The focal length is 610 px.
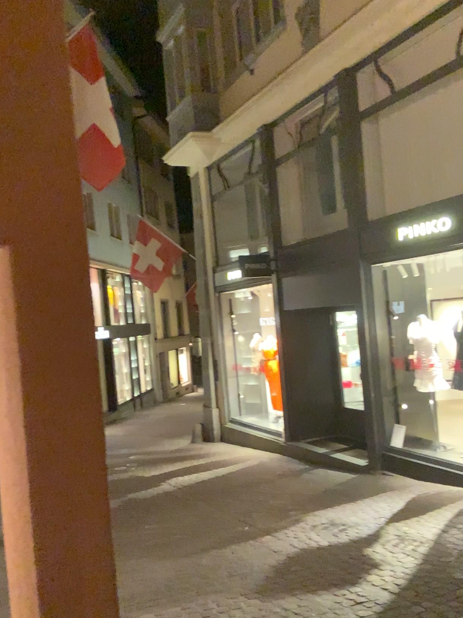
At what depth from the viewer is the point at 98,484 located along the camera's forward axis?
2.29 m

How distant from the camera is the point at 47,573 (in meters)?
2.18

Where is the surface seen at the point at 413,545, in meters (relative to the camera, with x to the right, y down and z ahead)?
(1.47, 1.90, 4.91)

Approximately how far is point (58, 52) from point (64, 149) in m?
0.37

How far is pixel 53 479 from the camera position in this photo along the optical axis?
2.21 meters

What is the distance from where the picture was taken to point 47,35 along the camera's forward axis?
2295mm

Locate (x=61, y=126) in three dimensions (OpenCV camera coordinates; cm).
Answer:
(-64, -69, 231)

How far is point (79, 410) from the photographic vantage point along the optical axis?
227 centimetres

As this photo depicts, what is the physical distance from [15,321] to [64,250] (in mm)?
326

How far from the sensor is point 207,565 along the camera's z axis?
4.96 m

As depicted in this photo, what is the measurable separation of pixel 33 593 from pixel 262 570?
9.32 feet

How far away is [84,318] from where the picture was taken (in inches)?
91.2

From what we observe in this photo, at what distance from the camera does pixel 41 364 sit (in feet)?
7.36

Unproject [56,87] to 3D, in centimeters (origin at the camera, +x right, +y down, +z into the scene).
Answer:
(-66, -84, 231)

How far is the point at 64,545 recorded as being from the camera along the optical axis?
7.25 feet
